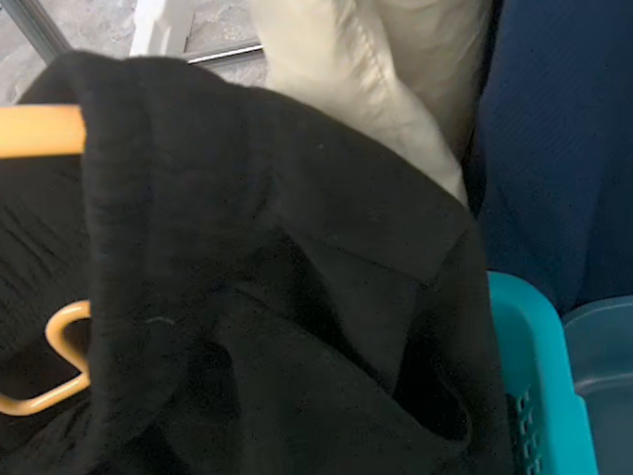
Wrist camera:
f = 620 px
distance from camera to pixel <588, 143>?
A: 31.2 cm
B: 21.2 cm

B

Pixel <150, 38>: less than 30 cm from camera?
A: Yes
B: No

B

camera to pixel <169, 267> distance pls
A: 7.7 cm
B: 14.2 cm

B

Can you tell how much farther the camera is from pixel <611, 304> than from pixel <56, 425>?
A: 21.7 cm
B: 54.5 cm
C: 13.7 cm
D: 34.4 cm

C

what is distance of pixel <363, 406> to the camera
A: 18.8 cm
B: 12.7 cm

A

Depth to pixel <553, 372>, please.
A: 17.0 cm
B: 26.8 cm
C: 6.9 cm
D: 10.8 cm

B

Pixel <588, 143> and pixel <56, 425>: distance?
A: 12.9 cm
B: 18.8 cm

B

